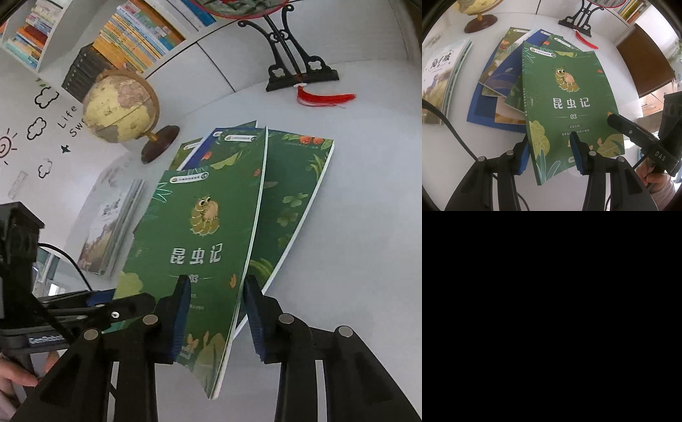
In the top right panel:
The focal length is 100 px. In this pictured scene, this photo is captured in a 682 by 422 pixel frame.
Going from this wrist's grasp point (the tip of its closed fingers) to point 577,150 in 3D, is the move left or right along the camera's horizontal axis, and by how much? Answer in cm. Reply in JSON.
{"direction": "right", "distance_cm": 2.4}

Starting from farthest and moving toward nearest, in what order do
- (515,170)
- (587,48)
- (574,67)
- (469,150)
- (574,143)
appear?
(587,48)
(574,67)
(469,150)
(574,143)
(515,170)

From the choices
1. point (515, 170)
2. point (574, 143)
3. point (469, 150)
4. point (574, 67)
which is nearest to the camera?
point (515, 170)

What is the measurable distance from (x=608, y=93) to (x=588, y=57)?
0.300 feet

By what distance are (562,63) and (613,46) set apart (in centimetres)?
50.1

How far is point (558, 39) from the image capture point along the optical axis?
0.691 feet

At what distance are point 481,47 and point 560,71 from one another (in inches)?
8.67

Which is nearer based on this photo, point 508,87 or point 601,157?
point 601,157

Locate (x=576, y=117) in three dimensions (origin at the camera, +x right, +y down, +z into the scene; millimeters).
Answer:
(39, 15, 147)

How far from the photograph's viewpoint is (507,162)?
63 mm

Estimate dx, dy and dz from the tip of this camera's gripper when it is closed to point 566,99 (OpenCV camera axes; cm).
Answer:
(2.4, -4.8, 2.3)

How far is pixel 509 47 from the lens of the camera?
0.17m

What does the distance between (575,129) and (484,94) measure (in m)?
0.16

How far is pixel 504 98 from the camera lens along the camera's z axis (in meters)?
0.15

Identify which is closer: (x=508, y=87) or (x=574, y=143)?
(x=574, y=143)

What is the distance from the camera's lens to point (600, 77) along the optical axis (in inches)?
6.63

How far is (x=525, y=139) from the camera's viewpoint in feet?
0.33

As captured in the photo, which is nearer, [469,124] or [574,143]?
[574,143]

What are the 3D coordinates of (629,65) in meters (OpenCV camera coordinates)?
(0.414, -0.223, 0.370)

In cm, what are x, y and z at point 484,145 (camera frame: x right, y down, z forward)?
(-10.7, 6.0, 12.7)

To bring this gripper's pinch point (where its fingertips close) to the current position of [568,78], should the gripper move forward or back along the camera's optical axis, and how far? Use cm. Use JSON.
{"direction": "forward", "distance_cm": 3.6}

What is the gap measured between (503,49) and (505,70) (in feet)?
0.23

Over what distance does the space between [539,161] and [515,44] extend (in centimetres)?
22.7

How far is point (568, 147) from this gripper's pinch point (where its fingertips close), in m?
0.03

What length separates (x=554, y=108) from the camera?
141 millimetres

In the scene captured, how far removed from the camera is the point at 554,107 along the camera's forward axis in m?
0.14

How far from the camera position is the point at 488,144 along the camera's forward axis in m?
0.13
